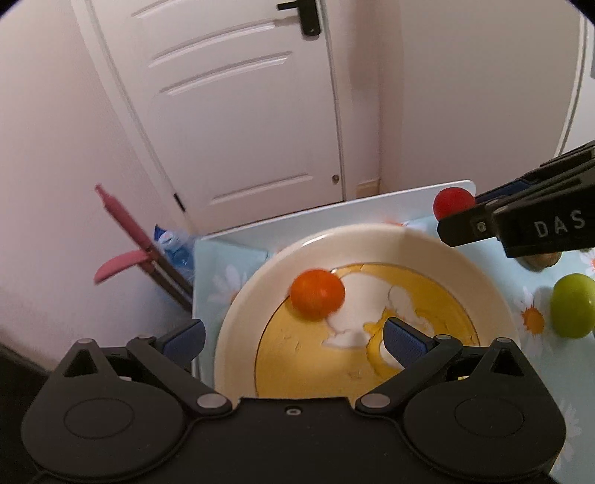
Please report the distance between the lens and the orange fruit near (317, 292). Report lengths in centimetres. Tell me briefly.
Maybe 18.5 centimetres.

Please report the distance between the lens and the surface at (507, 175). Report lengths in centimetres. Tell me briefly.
Maybe 45.6 centimetres.

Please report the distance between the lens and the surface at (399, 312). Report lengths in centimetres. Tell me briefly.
Maybe 19.6 centimetres.

